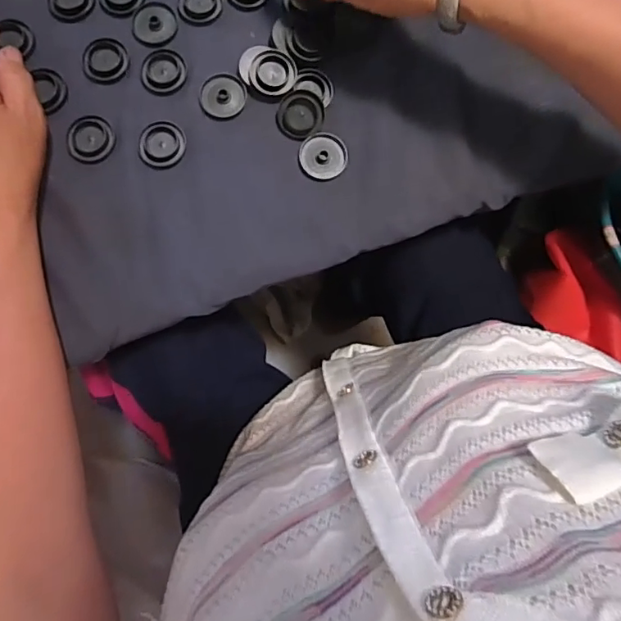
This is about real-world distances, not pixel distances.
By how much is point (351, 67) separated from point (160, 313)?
223mm

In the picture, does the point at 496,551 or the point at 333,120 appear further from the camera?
the point at 333,120

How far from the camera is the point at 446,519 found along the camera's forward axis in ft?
0.73

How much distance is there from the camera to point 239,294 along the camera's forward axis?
0.37 m

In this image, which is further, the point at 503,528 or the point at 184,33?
the point at 184,33

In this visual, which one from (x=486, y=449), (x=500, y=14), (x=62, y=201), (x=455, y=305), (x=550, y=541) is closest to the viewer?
(x=550, y=541)

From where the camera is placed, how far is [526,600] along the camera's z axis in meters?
0.18

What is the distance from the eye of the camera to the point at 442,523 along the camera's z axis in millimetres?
223

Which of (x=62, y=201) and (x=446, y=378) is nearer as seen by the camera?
(x=446, y=378)

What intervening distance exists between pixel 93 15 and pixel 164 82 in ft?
0.24

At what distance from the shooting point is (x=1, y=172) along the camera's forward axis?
307 millimetres

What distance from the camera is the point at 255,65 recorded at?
0.35 m

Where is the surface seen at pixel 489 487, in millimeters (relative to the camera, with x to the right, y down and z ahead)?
(68, 64, 221)

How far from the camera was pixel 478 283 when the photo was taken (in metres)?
0.44

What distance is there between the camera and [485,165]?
372 mm

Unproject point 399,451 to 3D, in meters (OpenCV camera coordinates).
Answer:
(0.041, 0.063, 0.270)

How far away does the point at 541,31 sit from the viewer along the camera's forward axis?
270 millimetres

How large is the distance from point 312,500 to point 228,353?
0.653 feet

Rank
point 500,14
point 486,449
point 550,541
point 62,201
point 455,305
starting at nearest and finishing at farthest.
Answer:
point 550,541 → point 486,449 → point 500,14 → point 62,201 → point 455,305

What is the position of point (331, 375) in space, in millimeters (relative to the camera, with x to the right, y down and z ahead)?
(14, 43, 404)

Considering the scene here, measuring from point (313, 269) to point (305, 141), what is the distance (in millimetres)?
92

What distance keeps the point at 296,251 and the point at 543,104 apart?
21.0cm

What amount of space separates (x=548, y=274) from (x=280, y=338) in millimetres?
413
